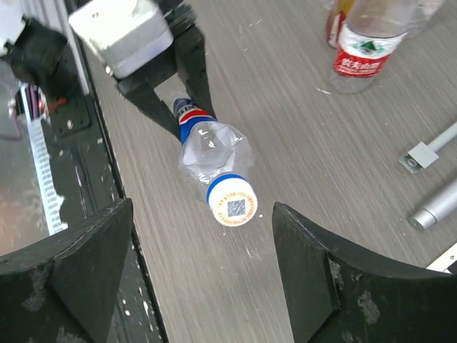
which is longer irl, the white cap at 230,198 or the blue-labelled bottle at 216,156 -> the blue-labelled bottle
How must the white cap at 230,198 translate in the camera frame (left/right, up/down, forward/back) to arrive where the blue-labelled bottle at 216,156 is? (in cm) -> left: 0.7 centimeters; up: 2.9 centimeters; forward: 4.9 centimeters
